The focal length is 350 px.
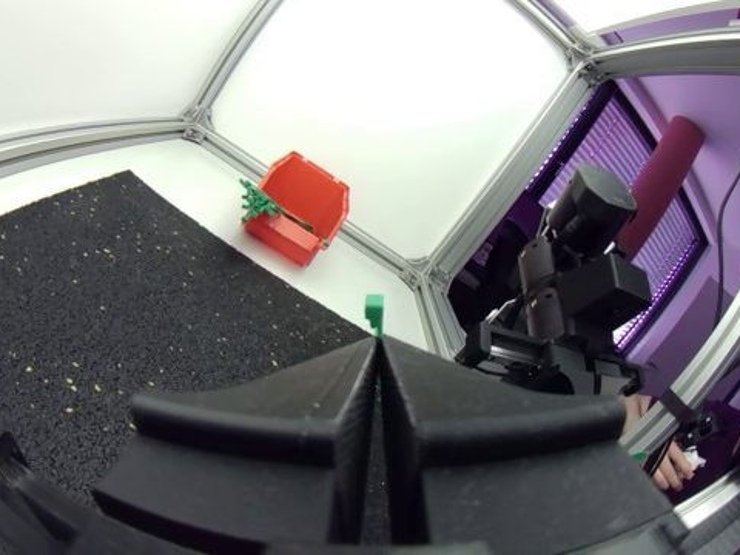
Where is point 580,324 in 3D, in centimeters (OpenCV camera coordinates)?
(13.8, 3.3, 19.9)

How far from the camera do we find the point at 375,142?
779 mm

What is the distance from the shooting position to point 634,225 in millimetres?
1835

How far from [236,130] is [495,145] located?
2.103ft

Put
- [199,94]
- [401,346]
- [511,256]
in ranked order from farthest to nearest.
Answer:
1. [511,256]
2. [199,94]
3. [401,346]

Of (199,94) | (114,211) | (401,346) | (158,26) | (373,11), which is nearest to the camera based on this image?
(401,346)

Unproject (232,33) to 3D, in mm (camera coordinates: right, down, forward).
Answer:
(-325, -555, 616)

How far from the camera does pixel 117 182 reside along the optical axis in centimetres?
37.9

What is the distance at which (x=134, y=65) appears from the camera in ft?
1.338

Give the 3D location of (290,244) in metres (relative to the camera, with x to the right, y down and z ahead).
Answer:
(-0.125, -0.051, 0.540)

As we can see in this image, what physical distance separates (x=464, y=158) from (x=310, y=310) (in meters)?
0.559

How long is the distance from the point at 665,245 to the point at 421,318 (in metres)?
3.201

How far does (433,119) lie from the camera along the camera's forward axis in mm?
755

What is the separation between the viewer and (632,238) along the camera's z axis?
1.849m

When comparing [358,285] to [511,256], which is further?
[511,256]

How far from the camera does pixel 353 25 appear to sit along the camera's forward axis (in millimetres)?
655

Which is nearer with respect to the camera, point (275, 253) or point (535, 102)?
point (275, 253)

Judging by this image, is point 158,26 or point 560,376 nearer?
point 560,376

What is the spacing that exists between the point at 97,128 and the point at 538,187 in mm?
2596

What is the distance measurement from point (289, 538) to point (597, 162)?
9.787 feet

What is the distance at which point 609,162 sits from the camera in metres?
2.218

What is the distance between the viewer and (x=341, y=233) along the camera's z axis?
83.4 centimetres

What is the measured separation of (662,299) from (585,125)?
195.7cm
